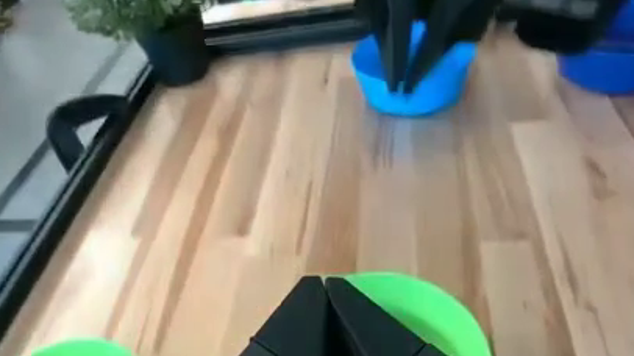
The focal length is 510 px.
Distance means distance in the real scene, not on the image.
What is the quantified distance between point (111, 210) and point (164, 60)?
22.7 cm

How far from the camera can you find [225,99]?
61.0cm

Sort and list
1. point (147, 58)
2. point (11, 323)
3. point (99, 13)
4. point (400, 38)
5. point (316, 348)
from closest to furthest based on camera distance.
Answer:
point (316, 348)
point (400, 38)
point (11, 323)
point (99, 13)
point (147, 58)

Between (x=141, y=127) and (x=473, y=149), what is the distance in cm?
37.4

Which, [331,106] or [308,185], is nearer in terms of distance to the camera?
[308,185]

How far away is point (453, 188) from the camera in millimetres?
427

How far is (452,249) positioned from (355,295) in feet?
0.986

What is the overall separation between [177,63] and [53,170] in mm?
1941

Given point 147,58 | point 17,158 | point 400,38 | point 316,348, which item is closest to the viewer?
point 316,348

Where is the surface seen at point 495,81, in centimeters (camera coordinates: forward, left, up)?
(53.8, -18.2, 9.7)

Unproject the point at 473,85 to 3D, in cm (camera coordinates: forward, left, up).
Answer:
(54.0, -16.1, 9.5)

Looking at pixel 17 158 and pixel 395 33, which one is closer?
pixel 395 33

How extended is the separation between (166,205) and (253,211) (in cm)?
9.2

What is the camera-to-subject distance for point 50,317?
387 millimetres

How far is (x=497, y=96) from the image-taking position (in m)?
0.518

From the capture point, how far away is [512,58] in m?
0.568

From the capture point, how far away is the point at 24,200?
211.7cm

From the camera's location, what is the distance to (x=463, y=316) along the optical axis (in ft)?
0.924

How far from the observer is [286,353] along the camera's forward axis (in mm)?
68

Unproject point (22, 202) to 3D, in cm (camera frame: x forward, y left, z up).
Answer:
(211.6, 128.3, -10.3)

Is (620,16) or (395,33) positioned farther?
(620,16)

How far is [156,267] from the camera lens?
1.349ft

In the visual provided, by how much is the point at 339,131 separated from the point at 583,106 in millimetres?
224
